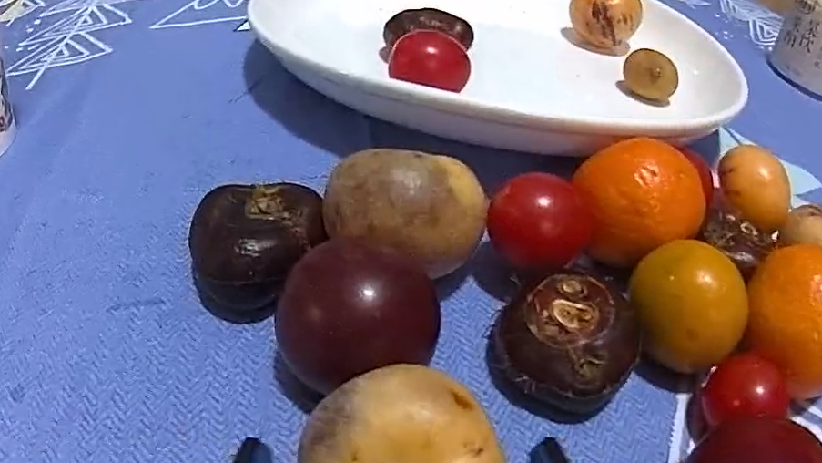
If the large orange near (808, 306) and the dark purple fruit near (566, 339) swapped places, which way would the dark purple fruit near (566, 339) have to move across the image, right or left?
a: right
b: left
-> a: right
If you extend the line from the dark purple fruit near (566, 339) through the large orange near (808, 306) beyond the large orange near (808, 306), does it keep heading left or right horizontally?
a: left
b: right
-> b: right
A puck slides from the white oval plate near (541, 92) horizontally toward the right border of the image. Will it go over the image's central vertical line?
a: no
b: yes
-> a: no
